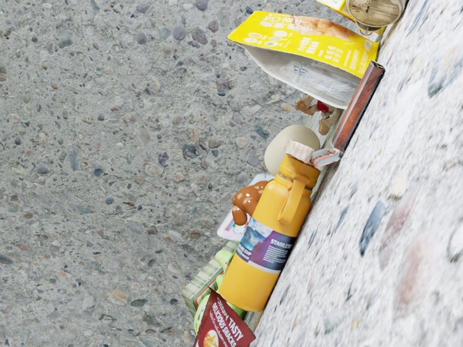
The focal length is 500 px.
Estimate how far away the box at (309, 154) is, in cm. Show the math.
Endpoints: (285, 148), (340, 160)
Physical size: about 8.4 cm
Size in pixels = sqrt((340 - 285)^2 + (160 - 148)^2) = 56 px
Depth = focal length * physical size / size in pixels = 500 * 8.4 / 56 = 75.0 cm
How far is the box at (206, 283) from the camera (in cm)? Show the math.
Endpoints: (236, 242), (189, 311)
Physical size: about 19.6 cm
Size in pixels = sqrt((236 - 189)^2 + (311 - 242)^2) = 83 px
Depth = focal length * physical size / size in pixels = 500 * 19.6 / 83 = 118.1 cm
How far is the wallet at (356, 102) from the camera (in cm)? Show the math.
Endpoints: (379, 64), (335, 148)
Physical size: about 13.1 cm
Size in pixels = sqrt((379 - 335)^2 + (148 - 64)^2) = 95 px
Depth = focal length * physical size / size in pixels = 500 * 13.1 / 95 = 68.9 cm
